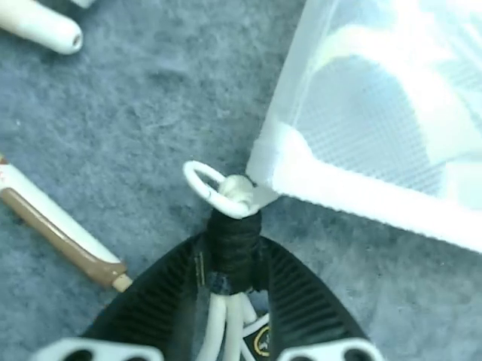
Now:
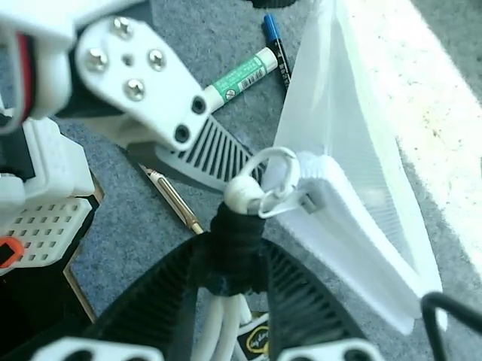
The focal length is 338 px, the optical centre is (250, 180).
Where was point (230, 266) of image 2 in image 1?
moved
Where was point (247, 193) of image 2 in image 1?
moved
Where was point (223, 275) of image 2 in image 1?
moved
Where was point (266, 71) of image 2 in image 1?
out of view
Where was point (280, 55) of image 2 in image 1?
out of view
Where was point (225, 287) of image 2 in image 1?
moved
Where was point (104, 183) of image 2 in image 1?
out of view
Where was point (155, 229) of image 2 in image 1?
[35, 284]
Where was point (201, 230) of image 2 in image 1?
[127, 284]
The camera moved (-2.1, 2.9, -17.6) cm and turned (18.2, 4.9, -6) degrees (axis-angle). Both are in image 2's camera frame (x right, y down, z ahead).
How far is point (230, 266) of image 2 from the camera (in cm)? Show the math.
Same point in image 1: it moved, so can't triangulate
Depth by eye ≈ 11.5 cm
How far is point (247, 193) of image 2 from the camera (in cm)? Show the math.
Same point in image 1: it moved, so can't triangulate
Depth by eye ≈ 11.1 cm
